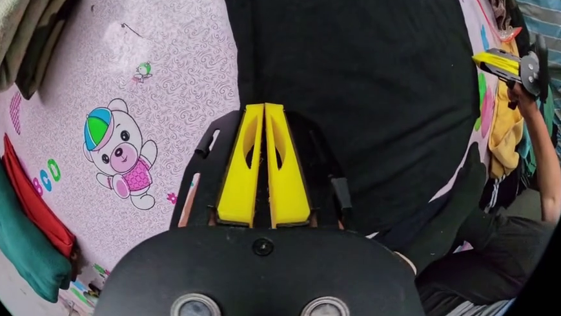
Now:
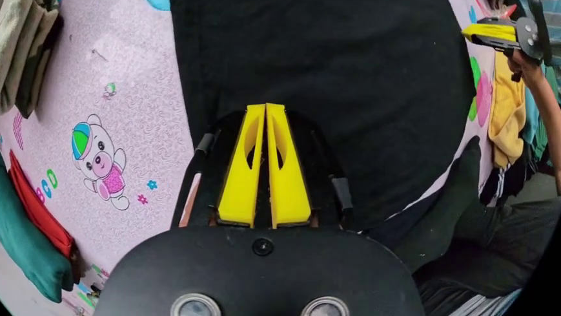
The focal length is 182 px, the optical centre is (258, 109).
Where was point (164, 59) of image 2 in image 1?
[216, 42]
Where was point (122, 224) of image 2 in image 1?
[141, 223]
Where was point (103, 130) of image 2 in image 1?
[130, 118]
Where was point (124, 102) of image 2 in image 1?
[163, 86]
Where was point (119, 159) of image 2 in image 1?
[147, 153]
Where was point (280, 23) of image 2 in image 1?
[337, 25]
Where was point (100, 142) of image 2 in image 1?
[124, 132]
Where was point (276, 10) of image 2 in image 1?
[334, 12]
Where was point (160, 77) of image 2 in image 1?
[211, 63]
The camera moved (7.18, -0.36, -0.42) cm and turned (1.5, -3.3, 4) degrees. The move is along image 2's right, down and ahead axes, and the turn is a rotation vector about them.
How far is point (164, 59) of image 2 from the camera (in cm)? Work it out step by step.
Match in image 1: (216, 42)
Lens distortion: too large to triangulate
Depth ≈ 19.1 cm
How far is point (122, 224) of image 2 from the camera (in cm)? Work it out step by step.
Match in image 1: (141, 223)
Lens distortion: too large to triangulate
Depth ≈ 20.4 cm
